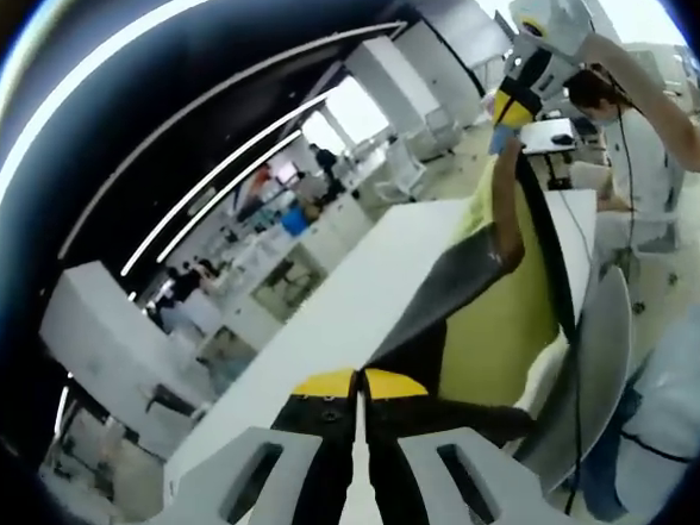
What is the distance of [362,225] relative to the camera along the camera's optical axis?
2915mm

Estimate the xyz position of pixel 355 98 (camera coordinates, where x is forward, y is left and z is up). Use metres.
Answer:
(5.236, -0.106, 4.011)

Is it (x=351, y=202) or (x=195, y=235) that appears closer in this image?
(x=351, y=202)

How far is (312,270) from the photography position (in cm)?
339.1

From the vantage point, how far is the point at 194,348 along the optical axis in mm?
2195

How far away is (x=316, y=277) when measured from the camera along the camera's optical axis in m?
3.634

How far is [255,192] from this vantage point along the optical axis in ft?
19.557

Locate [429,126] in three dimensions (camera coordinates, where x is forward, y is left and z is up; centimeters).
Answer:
(337.6, -121.6, 210.7)

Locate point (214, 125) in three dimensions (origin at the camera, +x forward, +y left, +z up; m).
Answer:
(2.958, 2.023, 2.024)

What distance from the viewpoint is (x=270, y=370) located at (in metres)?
1.048

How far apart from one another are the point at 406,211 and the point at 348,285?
552 millimetres

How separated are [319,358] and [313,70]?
4604mm

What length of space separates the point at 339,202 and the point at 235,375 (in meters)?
2.273

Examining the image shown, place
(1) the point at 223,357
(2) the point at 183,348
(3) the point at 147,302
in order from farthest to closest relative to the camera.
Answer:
(3) the point at 147,302
(1) the point at 223,357
(2) the point at 183,348

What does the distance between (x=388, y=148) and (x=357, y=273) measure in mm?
1841

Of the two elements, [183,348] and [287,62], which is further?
[287,62]

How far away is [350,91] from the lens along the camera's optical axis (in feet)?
16.853

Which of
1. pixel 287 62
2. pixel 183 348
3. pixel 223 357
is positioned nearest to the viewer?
pixel 183 348

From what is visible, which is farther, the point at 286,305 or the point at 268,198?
the point at 268,198

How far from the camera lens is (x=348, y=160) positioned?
3.754 meters

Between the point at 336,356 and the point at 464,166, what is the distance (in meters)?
3.364

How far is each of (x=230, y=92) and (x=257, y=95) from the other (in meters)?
0.849

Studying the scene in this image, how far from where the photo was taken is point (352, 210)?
283.6cm
